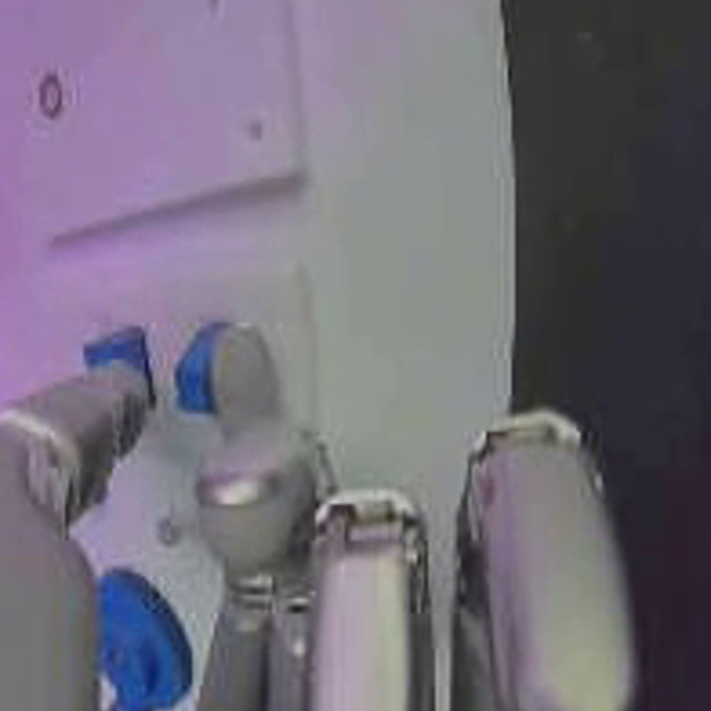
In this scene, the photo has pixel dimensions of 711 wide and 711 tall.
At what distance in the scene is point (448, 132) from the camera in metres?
0.11

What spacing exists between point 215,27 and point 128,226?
2.36 inches

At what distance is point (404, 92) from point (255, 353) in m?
0.06

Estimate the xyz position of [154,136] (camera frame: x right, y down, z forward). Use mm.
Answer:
(-55, -54, 134)

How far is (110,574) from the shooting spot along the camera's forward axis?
181mm

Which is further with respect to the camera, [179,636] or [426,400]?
[179,636]

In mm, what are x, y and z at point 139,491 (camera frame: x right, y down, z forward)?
(-81, 41, 172)

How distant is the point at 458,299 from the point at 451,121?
0.107 ft

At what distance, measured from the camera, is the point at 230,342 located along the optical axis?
127 millimetres

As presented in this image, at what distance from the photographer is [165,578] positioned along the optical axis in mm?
179

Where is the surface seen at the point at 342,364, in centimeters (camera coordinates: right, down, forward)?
(-0.3, 0.2, 13.5)

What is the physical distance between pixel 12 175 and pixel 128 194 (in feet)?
0.22

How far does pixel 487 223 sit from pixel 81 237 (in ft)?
0.43

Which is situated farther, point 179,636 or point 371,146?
point 179,636

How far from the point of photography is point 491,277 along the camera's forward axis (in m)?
0.12

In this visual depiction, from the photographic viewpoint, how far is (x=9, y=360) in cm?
18.7

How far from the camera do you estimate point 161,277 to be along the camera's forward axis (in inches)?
5.68

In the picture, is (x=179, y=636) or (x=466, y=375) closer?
(x=466, y=375)

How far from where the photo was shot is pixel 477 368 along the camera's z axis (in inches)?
4.84

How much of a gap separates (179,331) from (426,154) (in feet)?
0.27

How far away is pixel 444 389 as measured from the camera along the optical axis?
127mm
